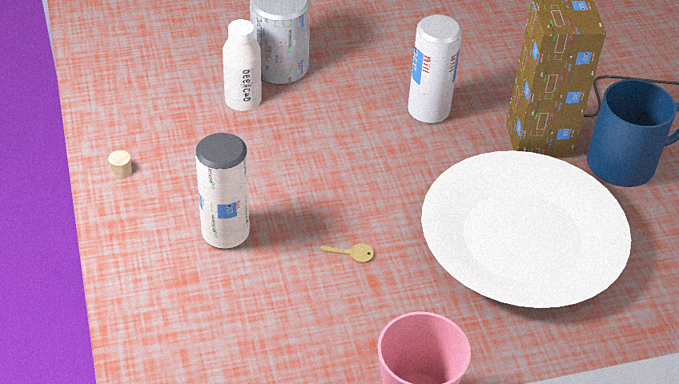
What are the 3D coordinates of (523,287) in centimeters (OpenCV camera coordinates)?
(19.8, 10.3, 118.5)

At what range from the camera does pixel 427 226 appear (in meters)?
1.220

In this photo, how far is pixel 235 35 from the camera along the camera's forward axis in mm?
1295

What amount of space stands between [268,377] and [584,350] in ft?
1.078

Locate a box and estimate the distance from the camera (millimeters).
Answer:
[555, 76], 1237 millimeters

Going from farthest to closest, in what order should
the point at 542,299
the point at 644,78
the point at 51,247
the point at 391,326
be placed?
1. the point at 51,247
2. the point at 644,78
3. the point at 542,299
4. the point at 391,326

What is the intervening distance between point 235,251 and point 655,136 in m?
0.491

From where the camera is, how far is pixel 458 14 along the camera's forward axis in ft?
4.996

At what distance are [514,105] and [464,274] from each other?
254 millimetres

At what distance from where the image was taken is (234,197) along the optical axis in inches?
45.47

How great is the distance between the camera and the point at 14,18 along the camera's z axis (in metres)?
2.506

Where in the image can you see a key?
(355,253)

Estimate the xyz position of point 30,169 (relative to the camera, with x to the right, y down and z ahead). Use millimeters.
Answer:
(-614, -45, 2184)

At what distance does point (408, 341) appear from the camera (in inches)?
42.52

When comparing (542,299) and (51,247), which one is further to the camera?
(51,247)

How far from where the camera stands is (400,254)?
1.220 meters

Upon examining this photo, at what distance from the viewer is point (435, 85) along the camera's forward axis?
1317 mm

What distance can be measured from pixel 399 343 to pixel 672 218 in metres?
0.399

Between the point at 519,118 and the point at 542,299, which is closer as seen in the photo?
the point at 542,299
